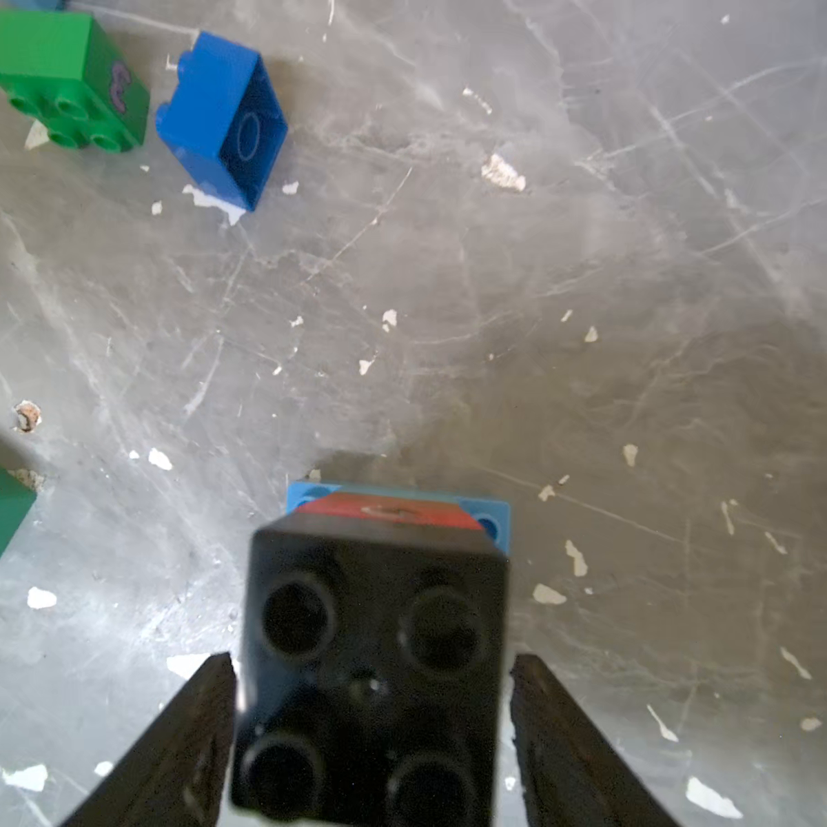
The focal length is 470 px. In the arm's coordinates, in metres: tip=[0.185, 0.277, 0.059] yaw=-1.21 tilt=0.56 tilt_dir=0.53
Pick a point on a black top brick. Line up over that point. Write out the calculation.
Black top brick: at (371, 677)
Where the gripper would land: (366, 681)
Offset right in the picture ≈ 0.003 m
Offset up in the picture ≈ 0.010 m
Picture right, in the arm's axes = (cos(yaw), sin(yaw)) = (cos(-1.21), sin(-1.21)) = (0.353, -0.936)
Picture up, in the arm's axes = (-sin(yaw), cos(yaw)) = (0.936, 0.353)
Move = offset right × picture right + offset up × picture up = 0.003 × (0.353, -0.936) + 0.010 × (0.936, 0.353) = (0.010, 0.001) m
Goal = tip + move = (0.185, 0.277) + (0.010, 0.001) = (0.195, 0.278) m
Distance to move = √(0.010² + 0.001²) = 0.010 m
Lined up to begin with (within 0.02 m)? 0.010 < 0.02, so yes
